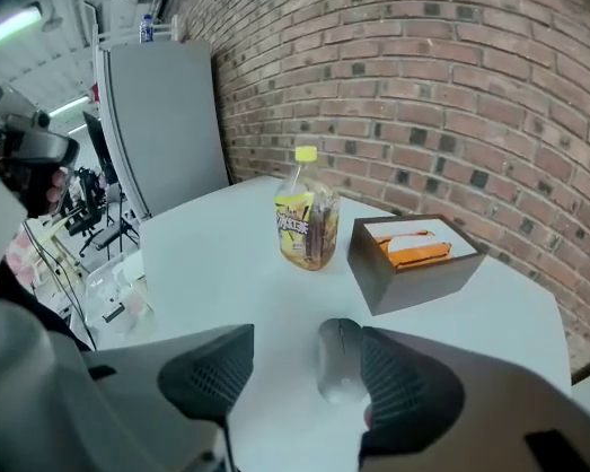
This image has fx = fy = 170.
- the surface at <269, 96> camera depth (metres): 0.598
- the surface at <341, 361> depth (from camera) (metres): 0.158
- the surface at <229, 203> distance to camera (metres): 0.580
